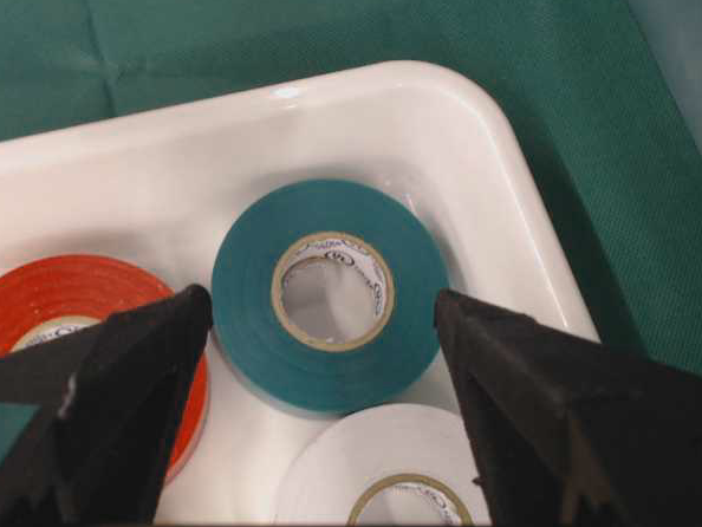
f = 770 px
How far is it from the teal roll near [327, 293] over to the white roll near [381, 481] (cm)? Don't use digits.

six centimetres

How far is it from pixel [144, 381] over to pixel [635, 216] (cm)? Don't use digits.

twenty centimetres

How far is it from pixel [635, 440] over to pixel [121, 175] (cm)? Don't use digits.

eighteen centimetres

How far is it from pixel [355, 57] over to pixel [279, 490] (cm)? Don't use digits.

fifteen centimetres

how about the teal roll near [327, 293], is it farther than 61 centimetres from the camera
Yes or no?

no

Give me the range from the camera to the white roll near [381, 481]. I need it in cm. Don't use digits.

twenty-one centimetres

